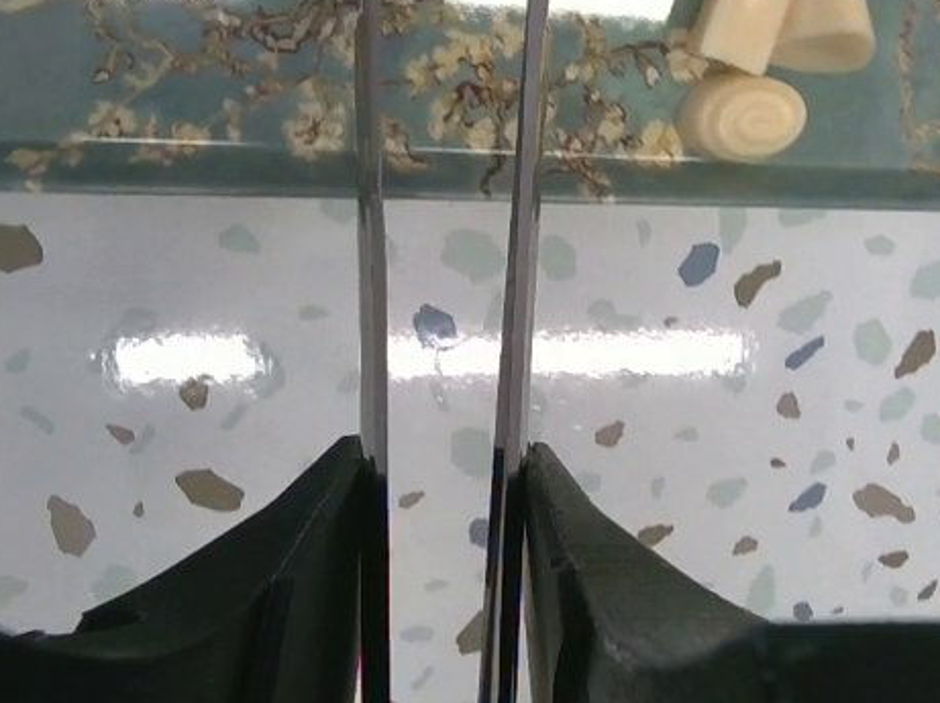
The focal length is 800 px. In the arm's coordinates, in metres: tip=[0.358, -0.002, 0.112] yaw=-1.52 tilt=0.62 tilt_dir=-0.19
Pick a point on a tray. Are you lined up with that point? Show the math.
Tray: at (25, 51)
Going straight down, the gripper lands at: (401, 321)
Error right in the image: about -0.095 m
Error up in the image: about 0.077 m
Image right, in the arm's axes = (cos(yaw), sin(yaw)) = (cos(-1.52), sin(-1.52)) = (0.051, -0.999)
Image up, in the arm's axes = (-sin(yaw), cos(yaw)) = (0.999, 0.051)
Move = error right * image right + error up * image up = -0.095 * (0.051, -0.999) + 0.077 * (0.999, 0.051) = (0.072, 0.099) m
Goal = tip + move = (0.358, -0.002) + (0.072, 0.099) = (0.430, 0.097) m
Length of the move = sqrt(0.072^2 + 0.099^2) = 0.122 m
Lined up (within 0.02 m)? 0.122 >= 0.02, so no
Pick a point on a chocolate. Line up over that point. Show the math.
Chocolate: at (751, 31)
Going straight down, the gripper lands at: (401, 321)
Error right in the image: about 0.096 m
Error up in the image: about 0.085 m
Image right, in the arm's axes = (cos(yaw), sin(yaw)) = (cos(-1.52), sin(-1.52)) = (0.051, -0.999)
Image up, in the arm's axes = (-sin(yaw), cos(yaw)) = (0.999, 0.051)
Move = error right * image right + error up * image up = 0.096 * (0.051, -0.999) + 0.085 * (0.999, 0.051) = (0.090, -0.092) m
Goal = tip + move = (0.358, -0.002) + (0.090, -0.092) = (0.448, -0.094) m
Length of the move = sqrt(0.090^2 + (-0.092)^2) = 0.129 m
Lined up already (within 0.02 m)? 0.129 >= 0.02, so no
